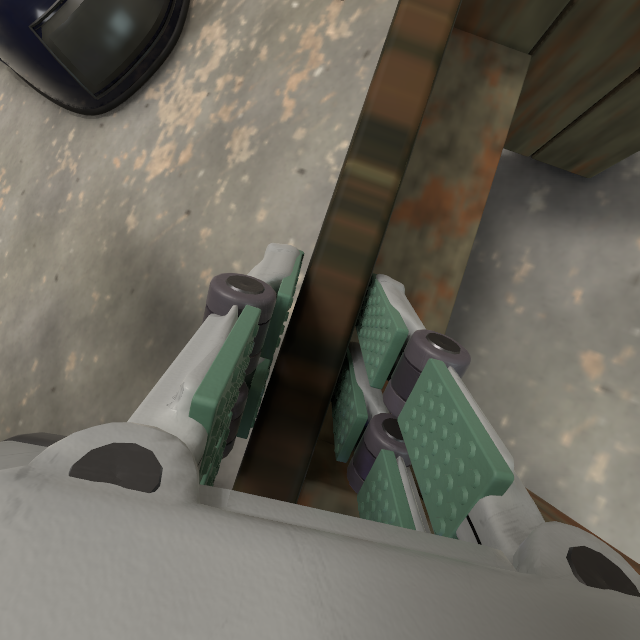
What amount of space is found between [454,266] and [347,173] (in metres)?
0.091

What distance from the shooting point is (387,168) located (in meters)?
0.126

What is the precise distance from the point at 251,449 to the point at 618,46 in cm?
25.1

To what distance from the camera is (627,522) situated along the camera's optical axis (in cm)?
23.9

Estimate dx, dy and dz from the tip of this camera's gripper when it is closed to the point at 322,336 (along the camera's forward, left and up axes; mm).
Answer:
(-7, -2, 2)

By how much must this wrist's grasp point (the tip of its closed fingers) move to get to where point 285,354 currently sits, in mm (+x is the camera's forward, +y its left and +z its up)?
(-7, 10, -4)

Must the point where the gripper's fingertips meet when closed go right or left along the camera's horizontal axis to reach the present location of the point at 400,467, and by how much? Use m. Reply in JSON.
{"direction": "right", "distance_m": 0.022}

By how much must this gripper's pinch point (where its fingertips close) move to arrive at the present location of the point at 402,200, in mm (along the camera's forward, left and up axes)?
(61, -44, 70)

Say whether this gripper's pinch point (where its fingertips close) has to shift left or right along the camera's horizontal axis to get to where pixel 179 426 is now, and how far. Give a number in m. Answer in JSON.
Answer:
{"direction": "left", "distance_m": 0.018}

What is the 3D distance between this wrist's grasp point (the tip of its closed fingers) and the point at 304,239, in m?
0.239

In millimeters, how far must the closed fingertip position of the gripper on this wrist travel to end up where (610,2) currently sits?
200

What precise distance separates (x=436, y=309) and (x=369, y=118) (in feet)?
0.325

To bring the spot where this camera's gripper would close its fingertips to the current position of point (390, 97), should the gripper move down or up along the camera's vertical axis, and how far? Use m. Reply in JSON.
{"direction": "up", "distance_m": 0.085}

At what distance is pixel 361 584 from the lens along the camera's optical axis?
0.032m

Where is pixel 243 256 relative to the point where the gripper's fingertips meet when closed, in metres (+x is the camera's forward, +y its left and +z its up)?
(0.242, 0.077, 0.072)

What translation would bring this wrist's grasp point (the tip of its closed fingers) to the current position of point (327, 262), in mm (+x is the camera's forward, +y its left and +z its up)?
(-6, -4, 27)

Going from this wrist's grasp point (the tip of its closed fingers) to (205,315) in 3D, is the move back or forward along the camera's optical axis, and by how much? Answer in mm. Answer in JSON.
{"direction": "back", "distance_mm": 43}

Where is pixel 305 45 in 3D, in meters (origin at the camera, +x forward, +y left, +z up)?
(0.391, 0.016, 0.294)

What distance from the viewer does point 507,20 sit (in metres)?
0.184

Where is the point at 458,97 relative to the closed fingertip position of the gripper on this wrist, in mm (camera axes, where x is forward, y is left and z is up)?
(66, -75, 126)
